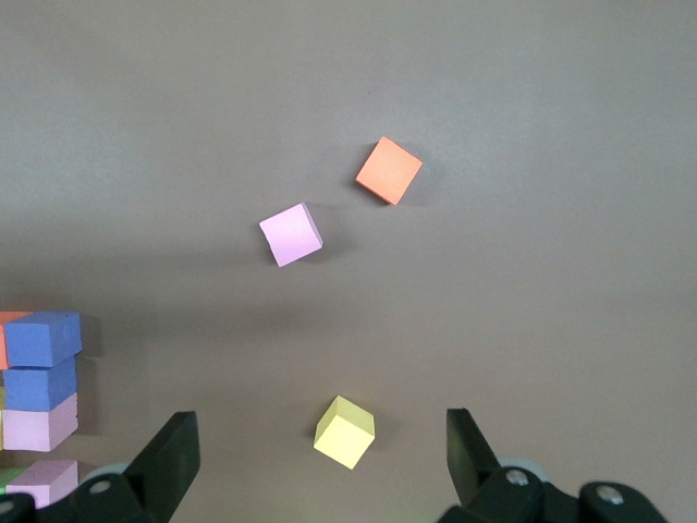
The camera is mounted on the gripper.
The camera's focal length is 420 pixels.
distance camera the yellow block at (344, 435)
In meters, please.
0.576 m
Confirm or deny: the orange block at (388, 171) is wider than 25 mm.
Yes
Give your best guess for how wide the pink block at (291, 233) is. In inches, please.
2.4 in
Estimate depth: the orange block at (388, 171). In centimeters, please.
51.2 cm
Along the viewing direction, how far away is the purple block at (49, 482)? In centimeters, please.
59.5 cm
